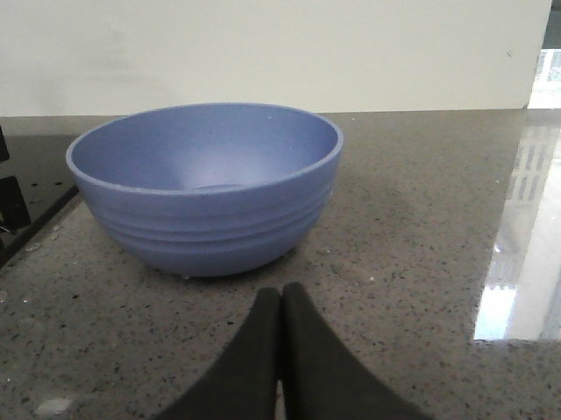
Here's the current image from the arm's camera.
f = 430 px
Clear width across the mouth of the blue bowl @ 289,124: 142 millimeters
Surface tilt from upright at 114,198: 8°
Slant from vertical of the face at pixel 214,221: 12°
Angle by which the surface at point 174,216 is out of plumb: 8°
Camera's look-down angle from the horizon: 28°
